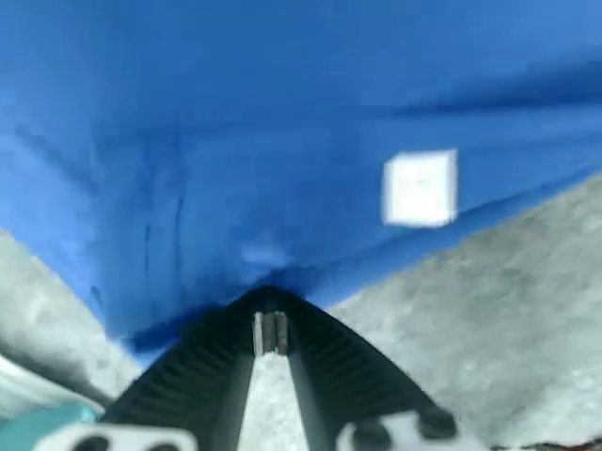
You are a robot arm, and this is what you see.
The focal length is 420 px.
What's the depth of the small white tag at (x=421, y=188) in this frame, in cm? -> roughly 12.0 cm
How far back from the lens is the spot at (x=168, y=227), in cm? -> roughly 11.9 cm
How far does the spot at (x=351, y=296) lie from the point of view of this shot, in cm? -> roughly 14.6 cm
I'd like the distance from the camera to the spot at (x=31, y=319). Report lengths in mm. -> roughly 132 mm
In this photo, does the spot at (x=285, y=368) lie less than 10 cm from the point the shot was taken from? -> no
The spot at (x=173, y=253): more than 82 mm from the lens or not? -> yes
